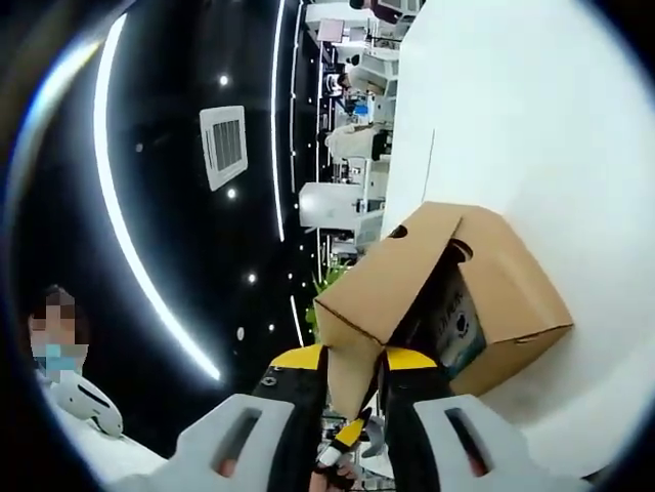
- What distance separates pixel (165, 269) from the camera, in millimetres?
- Around 1639 millimetres.
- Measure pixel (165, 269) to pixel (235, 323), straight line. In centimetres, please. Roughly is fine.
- Around 172 centimetres.
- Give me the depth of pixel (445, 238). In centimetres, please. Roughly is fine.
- Around 15 centimetres.
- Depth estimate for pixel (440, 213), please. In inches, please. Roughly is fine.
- Around 7 inches.
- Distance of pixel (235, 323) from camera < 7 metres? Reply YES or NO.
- YES.
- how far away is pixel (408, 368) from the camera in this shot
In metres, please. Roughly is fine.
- Around 0.08 metres.
